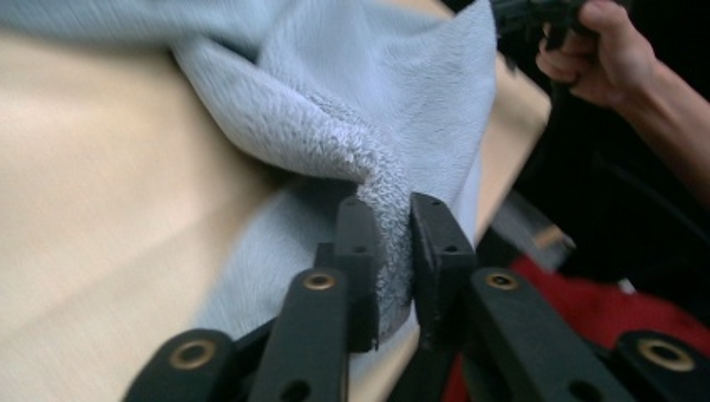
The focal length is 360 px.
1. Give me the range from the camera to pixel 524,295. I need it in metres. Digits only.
0.066
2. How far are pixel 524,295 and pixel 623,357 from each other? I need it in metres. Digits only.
0.016
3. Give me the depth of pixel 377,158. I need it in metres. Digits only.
0.132
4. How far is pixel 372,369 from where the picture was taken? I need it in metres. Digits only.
0.172
